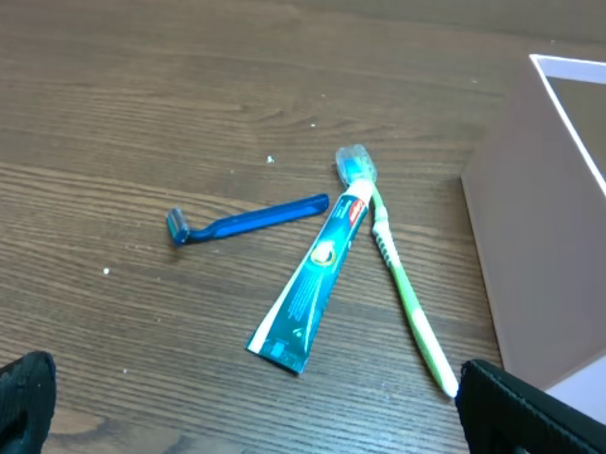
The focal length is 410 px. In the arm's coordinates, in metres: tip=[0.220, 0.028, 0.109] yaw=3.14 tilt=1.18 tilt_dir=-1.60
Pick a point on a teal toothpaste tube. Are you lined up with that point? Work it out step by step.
Teal toothpaste tube: at (279, 342)
Spot straight below the gripper: below the picture
Offset right in the picture ≈ 0.019 m
Offset up in the picture ≈ 0.064 m
Picture right, in the arm's axes = (cos(yaw), sin(yaw)) = (cos(3.14), sin(3.14)) = (-1.000, 0.002)
Picture up, in the arm's axes = (-sin(yaw), cos(yaw)) = (-0.002, -1.000)
Move = offset right · picture right + offset up · picture up = 0.019 · (-1.000, 0.002) + 0.064 · (-0.002, -1.000) = (-0.019, -0.064) m
Goal = tip + move = (0.220, 0.028) + (-0.019, -0.064) = (0.201, -0.036) m
Distance to move = √((-0.019)² + (-0.064)²) = 0.067 m
Lined up (within 0.02 m)? 0.067 ≥ 0.02, so no
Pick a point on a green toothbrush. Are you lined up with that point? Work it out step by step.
Green toothbrush: at (355, 164)
Spot straight below the gripper: below the picture
Offset right in the picture ≈ 0.080 m
Offset up in the picture ≈ 0.205 m
Picture right, in the arm's axes = (cos(yaw), sin(yaw)) = (cos(3.14), sin(3.14)) = (-1.000, 0.002)
Picture up, in the arm's axes = (-sin(yaw), cos(yaw)) = (-0.002, -1.000)
Move = offset right · picture right + offset up · picture up = 0.080 · (-1.000, 0.002) + 0.205 · (-0.002, -1.000) = (-0.080, -0.205) m
Goal = tip + move = (0.220, 0.028) + (-0.080, -0.205) = (0.140, -0.177) m
Distance to move = √((-0.080)² + (-0.205)²) = 0.220 m
Lined up (within 0.02 m)? 0.220 ≥ 0.02, so no
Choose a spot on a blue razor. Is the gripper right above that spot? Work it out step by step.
Blue razor: at (263, 218)
Spot straight below the gripper: below the picture
Offset right in the picture ≈ 0.010 m
Offset up in the picture ≈ 0.155 m
Picture right, in the arm's axes = (cos(yaw), sin(yaw)) = (cos(3.14), sin(3.14)) = (-1.000, 0.002)
Picture up, in the arm's axes = (-sin(yaw), cos(yaw)) = (-0.002, -1.000)
Move = offset right · picture right + offset up · picture up = 0.010 · (-1.000, 0.002) + 0.155 · (-0.002, -1.000) = (-0.010, -0.155) m
Goal = tip + move = (0.220, 0.028) + (-0.010, -0.155) = (0.210, -0.127) m
Distance to move = √((-0.010)² + (-0.155)²) = 0.155 m
Lined up (within 0.02 m)? 0.155 ≥ 0.02, so no
